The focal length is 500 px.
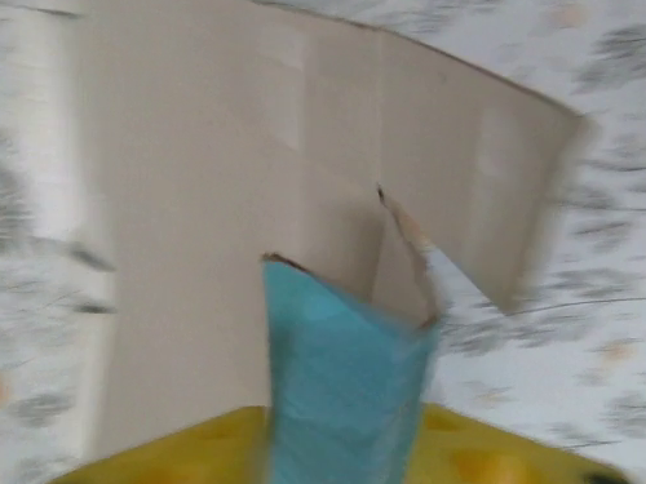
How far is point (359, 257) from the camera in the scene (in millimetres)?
248

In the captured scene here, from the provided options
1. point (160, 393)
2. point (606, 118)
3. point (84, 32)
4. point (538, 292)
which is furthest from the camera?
point (160, 393)

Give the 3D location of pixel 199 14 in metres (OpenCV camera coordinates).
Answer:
(-0.060, -0.110, 0.241)

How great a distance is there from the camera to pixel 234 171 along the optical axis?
0.254m

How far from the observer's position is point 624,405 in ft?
0.765

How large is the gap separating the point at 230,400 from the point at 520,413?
0.511 feet

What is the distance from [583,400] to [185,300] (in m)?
0.210

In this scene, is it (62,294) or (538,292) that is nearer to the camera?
(538,292)

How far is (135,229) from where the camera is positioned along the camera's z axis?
27.9 cm

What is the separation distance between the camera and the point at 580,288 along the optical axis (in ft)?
0.743

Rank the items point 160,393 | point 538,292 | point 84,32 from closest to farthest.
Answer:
point 538,292 < point 84,32 < point 160,393

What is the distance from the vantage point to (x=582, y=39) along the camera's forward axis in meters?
0.204

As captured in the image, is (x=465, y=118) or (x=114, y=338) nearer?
(x=465, y=118)

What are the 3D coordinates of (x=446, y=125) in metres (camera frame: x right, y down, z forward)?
(0.054, -0.051, 0.221)

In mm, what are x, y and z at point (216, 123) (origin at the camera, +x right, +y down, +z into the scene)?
(-53, -59, 251)

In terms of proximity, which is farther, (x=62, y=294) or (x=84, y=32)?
(x=62, y=294)

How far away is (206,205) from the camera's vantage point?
0.263 meters

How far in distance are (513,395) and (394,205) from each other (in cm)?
11.1

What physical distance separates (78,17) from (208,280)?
0.154 m

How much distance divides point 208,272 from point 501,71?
0.573 ft

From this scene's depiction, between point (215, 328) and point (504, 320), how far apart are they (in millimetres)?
152

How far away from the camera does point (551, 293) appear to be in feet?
0.756

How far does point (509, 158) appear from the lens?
21.7 centimetres
